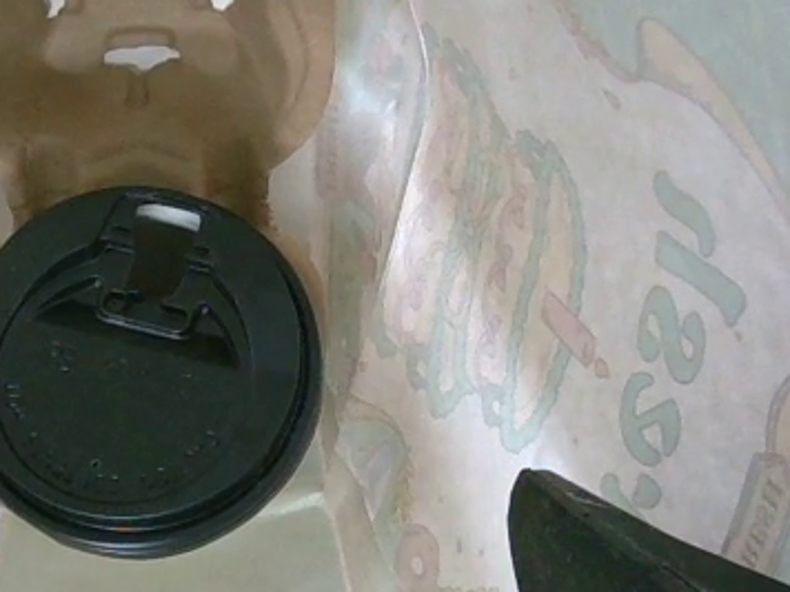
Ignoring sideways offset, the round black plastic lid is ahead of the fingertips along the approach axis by 50 mm.
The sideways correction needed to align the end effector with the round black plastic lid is 27 mm to the left.
